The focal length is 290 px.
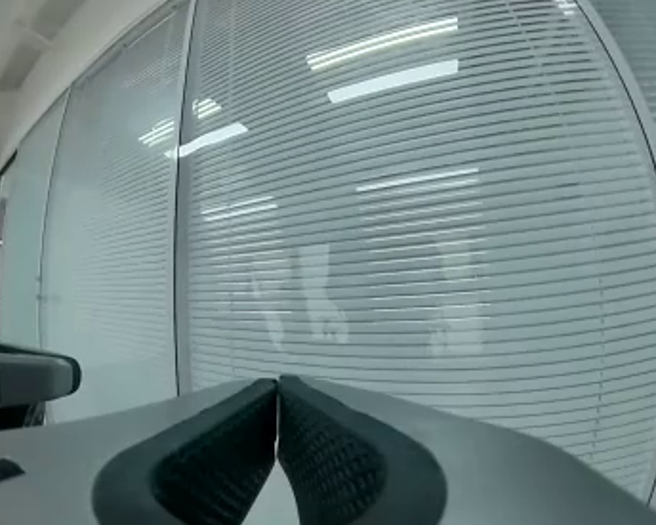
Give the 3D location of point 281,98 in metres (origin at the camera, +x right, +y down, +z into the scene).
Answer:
(-0.115, -0.434, 0.684)

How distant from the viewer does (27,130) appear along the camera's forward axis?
4.940ft

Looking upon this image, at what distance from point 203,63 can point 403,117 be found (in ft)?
2.379

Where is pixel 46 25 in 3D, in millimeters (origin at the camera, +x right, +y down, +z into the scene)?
(-2653, -2286, 1436)

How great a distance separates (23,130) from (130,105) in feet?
6.773

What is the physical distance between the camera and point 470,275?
523 millimetres

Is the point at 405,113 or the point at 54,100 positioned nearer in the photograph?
the point at 405,113

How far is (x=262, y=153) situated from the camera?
69.4 centimetres

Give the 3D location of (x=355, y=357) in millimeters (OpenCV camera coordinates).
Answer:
(59, 197, 591)

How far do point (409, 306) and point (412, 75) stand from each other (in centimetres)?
50.0

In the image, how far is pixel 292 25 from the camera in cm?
68.6

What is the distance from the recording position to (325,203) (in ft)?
2.068

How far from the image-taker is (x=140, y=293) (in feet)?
2.665

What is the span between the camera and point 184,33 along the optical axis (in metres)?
0.847

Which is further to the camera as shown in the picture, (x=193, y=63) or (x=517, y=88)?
(x=193, y=63)

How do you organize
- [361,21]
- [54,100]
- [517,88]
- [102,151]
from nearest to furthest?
[517,88] → [361,21] → [102,151] → [54,100]

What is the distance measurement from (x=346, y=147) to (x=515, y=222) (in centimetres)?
37.8

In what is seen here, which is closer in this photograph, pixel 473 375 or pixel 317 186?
pixel 473 375

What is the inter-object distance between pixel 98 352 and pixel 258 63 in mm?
1189

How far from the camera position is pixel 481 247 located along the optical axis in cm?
51.8

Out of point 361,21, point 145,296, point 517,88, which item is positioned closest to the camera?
point 517,88

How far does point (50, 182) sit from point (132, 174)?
94.0cm

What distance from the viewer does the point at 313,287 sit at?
24.80 inches
